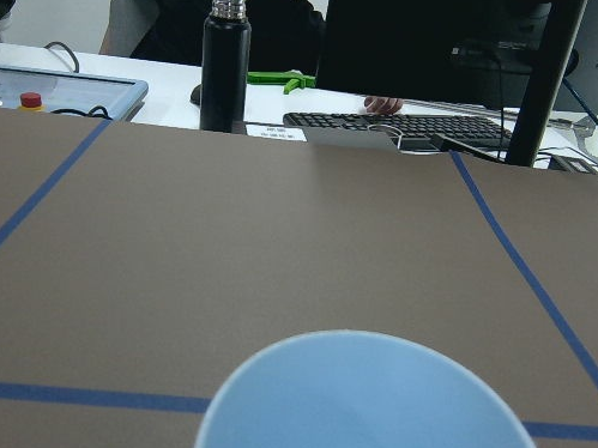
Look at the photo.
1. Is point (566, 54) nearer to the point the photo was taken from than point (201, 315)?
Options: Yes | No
No
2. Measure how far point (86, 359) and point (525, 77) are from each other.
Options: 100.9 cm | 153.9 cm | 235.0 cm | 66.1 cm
66.1 cm
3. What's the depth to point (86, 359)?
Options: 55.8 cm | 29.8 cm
29.8 cm
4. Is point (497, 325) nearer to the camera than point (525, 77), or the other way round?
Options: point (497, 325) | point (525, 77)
point (497, 325)
